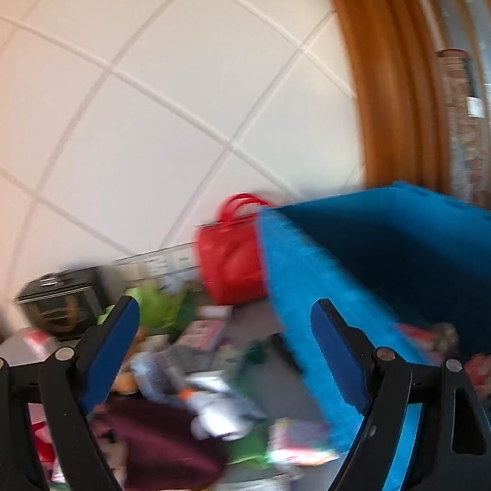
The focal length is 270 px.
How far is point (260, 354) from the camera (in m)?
0.53
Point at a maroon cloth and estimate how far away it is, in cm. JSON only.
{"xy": [164, 452], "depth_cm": 29.0}
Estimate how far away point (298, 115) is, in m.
0.75
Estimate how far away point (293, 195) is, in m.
0.82
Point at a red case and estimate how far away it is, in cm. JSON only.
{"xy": [227, 244], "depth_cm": 66.3}
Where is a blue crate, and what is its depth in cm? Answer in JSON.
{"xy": [399, 252], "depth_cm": 59.4}
